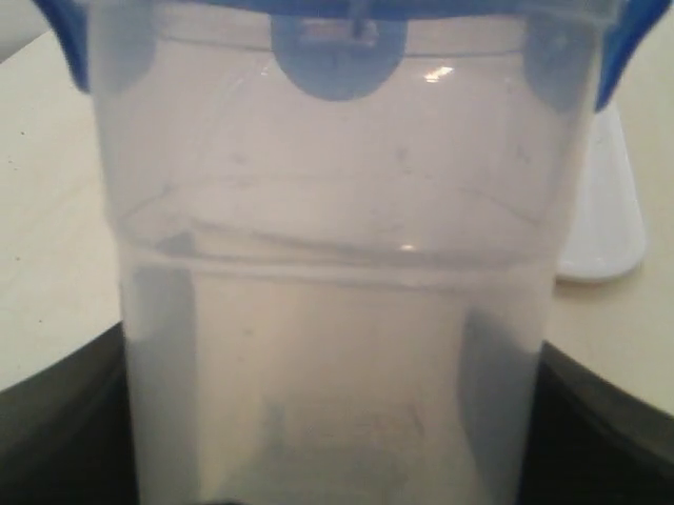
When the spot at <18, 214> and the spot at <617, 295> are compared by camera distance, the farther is the spot at <18, 214>.
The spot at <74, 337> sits 23 cm from the camera.
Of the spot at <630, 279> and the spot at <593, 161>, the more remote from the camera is the spot at <593, 161>.
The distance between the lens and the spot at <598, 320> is 22 cm.
